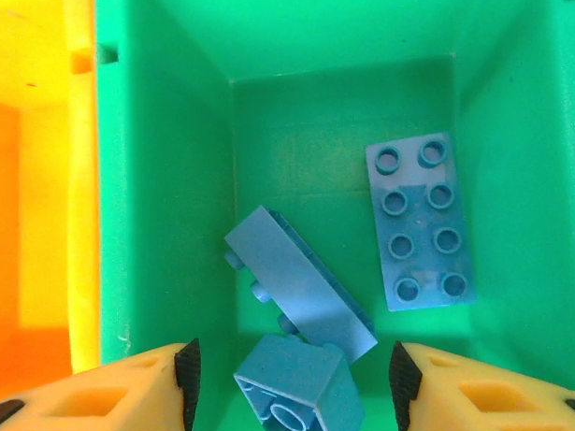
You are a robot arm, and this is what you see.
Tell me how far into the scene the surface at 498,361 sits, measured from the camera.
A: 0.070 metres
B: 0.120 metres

B

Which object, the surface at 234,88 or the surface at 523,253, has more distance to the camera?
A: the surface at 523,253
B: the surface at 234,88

B

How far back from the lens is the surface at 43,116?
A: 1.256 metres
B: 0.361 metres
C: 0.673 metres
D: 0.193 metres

D

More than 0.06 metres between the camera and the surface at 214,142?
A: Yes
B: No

A

